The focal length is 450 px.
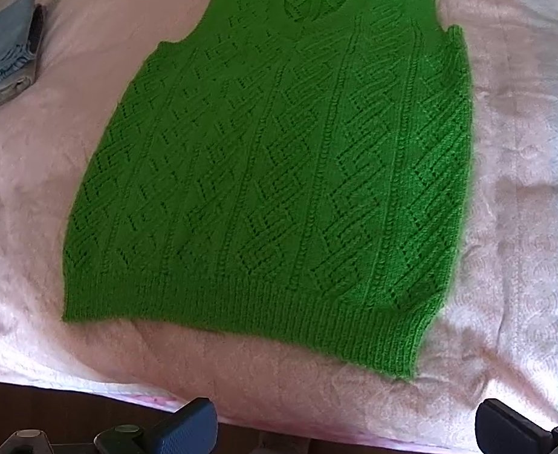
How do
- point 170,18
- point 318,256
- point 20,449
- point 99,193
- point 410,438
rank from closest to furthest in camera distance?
point 20,449, point 410,438, point 318,256, point 99,193, point 170,18

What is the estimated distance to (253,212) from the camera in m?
0.403

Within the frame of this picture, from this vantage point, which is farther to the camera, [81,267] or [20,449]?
[81,267]

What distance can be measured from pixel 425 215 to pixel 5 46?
736 mm

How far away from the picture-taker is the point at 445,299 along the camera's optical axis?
1.129 ft

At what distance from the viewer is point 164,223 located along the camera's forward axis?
1.391 feet

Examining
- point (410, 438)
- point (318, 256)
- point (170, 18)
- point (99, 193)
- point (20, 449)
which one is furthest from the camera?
point (170, 18)

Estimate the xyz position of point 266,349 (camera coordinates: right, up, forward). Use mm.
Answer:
(-11, -99, 358)

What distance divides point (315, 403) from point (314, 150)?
226 millimetres

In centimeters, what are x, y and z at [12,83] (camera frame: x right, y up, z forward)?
(-46.3, 25.9, 65.1)

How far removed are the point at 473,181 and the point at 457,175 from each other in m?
0.021

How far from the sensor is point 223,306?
0.373 meters

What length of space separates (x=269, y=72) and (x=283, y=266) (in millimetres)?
234

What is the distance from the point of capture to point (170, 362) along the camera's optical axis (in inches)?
14.80

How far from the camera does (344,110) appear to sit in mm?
429

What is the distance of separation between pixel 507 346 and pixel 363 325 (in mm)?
122

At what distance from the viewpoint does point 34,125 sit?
59.7cm

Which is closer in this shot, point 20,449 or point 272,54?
point 20,449

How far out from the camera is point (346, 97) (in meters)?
0.437

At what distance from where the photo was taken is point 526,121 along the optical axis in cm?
40.6

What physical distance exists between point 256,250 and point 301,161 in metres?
0.094

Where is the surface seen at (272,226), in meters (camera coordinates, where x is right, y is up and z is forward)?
(-0.006, 0.000, 0.393)

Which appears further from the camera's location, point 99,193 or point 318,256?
point 99,193
